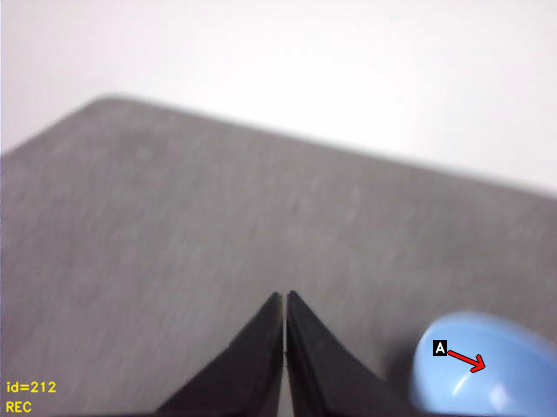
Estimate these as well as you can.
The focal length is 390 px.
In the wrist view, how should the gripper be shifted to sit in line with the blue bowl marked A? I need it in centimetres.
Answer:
right: 15.5, down: 15.5
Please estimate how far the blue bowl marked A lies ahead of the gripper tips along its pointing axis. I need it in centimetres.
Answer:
14.5
